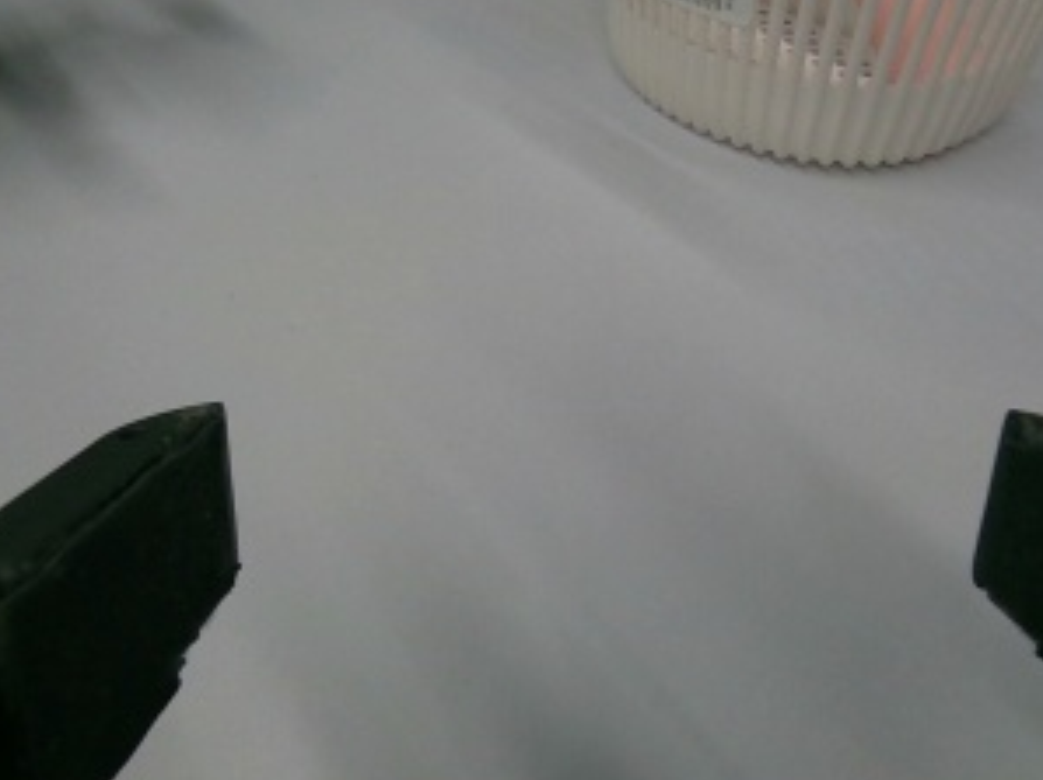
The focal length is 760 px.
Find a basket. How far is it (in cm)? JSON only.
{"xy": [852, 57], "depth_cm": 21.3}
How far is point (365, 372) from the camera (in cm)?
20.4
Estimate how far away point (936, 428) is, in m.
0.178
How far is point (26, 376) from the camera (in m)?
0.213
